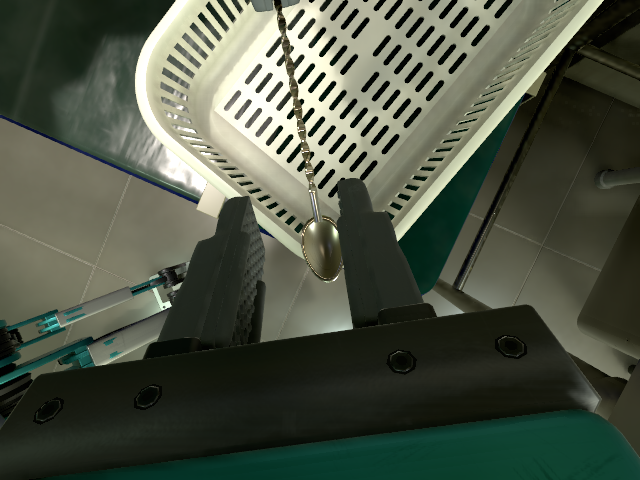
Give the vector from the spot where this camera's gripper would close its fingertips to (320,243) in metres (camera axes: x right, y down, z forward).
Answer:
(0.009, 0.012, 0.067)

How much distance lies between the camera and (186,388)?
2.46 inches

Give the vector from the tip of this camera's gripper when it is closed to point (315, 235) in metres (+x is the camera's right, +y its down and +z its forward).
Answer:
(0.006, 0.007, 0.066)

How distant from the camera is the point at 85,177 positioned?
43.71 inches

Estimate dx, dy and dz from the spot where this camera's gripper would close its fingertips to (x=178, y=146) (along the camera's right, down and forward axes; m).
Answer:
(-0.097, -0.060, 0.119)

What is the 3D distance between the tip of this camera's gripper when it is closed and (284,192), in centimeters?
18.8

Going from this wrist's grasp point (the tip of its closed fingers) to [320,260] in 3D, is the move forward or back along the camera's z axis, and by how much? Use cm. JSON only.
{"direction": "forward", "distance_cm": 6.6}

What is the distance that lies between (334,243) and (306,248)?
0.056ft

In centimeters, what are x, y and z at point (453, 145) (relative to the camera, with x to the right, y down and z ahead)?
(10.2, -7.2, 28.0)

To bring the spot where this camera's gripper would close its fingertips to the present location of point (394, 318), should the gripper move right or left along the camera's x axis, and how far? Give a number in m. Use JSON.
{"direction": "right", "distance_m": 0.025}

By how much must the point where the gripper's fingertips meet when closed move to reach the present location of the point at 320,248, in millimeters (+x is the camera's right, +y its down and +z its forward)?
(9, 15, 67)

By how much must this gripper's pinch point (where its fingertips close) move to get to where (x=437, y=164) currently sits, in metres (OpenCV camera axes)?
(0.099, -0.049, 0.128)

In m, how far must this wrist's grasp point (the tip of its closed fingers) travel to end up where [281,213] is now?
0.192

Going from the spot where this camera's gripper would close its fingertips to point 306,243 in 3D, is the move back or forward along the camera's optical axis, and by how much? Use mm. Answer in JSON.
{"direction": "forward", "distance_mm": 64}

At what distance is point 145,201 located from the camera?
3.635 feet

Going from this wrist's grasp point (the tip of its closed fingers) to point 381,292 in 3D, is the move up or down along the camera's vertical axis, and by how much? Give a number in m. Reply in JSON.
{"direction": "down", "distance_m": 0.022}

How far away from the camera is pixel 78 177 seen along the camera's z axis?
43.74 inches

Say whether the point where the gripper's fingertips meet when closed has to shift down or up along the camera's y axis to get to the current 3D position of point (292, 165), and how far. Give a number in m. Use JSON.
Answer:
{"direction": "up", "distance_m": 0.059}

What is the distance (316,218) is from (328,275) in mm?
35

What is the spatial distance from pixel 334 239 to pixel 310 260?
0.063 ft
